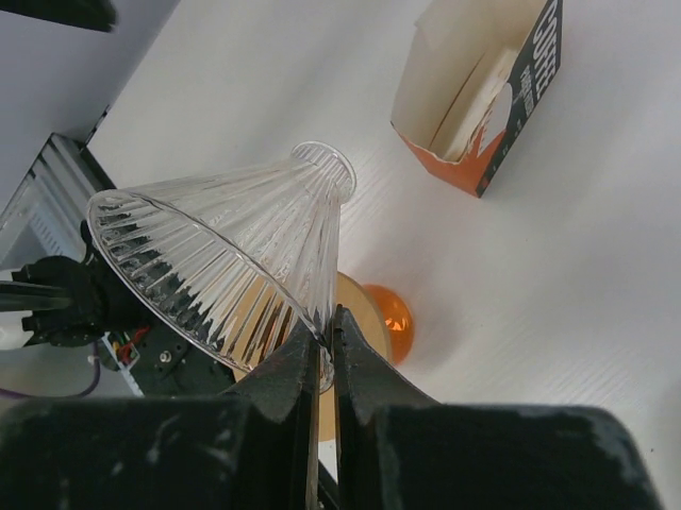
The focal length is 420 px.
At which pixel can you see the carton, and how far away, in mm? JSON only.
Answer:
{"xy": [479, 96], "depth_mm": 377}

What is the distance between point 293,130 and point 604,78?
0.293 m

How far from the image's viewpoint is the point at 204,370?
1.594 feet

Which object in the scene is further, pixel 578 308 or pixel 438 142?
pixel 438 142

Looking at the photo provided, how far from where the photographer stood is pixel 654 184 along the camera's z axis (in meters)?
0.322

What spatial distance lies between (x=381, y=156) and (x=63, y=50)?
47.3cm

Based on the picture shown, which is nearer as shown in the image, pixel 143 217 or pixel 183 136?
pixel 143 217

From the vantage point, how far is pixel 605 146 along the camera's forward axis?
336mm

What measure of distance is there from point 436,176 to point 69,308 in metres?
0.380

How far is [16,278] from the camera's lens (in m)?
0.392

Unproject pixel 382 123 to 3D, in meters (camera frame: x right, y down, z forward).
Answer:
(0.042, -0.134, 0.413)

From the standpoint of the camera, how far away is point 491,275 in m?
0.368

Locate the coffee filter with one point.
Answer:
[223, 250]

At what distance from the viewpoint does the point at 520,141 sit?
14.25 inches

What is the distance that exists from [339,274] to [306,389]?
19.6 centimetres

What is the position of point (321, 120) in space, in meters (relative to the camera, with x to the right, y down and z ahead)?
(-0.020, -0.146, 0.441)

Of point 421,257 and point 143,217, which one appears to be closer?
point 143,217

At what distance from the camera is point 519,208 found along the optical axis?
0.360 metres

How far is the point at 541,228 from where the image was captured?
35.3 cm
